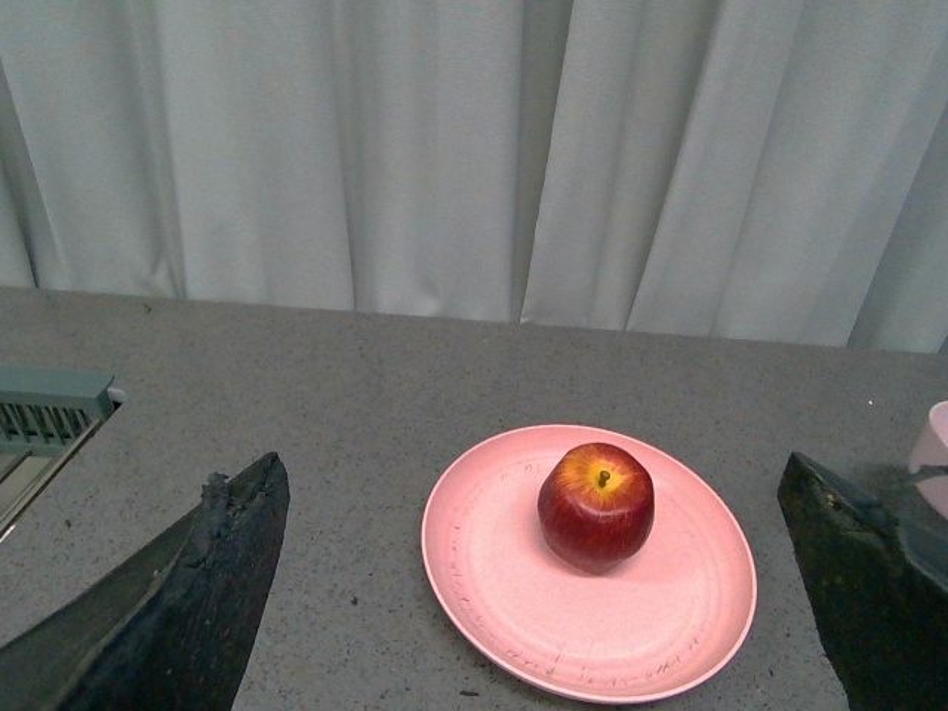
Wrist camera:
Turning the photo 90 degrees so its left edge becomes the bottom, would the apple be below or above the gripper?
Above

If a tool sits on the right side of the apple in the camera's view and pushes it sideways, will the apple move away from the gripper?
No

